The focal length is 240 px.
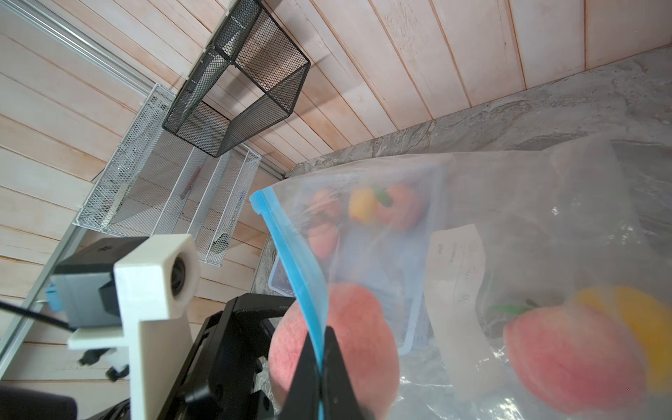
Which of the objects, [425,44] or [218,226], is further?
[218,226]

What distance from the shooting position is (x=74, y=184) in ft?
1.815

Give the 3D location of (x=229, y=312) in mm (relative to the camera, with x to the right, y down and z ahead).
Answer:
(-61, 64, 154)

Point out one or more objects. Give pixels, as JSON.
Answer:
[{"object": "clear zip-top bag", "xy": [509, 203]}, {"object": "yellow fruit", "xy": [625, 316]}, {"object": "white label", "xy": [457, 291]}]

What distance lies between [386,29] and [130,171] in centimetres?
60.8

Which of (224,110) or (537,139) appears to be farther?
(224,110)

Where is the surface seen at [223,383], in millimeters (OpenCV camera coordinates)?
(-50, 84, 120)

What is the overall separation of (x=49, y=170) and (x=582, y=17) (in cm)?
98.1

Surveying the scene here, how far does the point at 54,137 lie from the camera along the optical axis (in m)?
0.535

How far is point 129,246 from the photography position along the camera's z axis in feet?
0.344

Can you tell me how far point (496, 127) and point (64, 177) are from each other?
2.972 ft

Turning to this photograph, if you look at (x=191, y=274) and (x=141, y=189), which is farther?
(x=141, y=189)

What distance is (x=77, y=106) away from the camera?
0.563m

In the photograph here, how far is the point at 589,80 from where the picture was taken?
0.328 metres

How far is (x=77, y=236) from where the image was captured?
1.752ft

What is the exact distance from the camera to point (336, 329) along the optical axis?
10.2cm

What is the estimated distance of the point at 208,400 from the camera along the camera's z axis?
0.110 m

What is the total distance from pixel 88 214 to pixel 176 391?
0.550 m
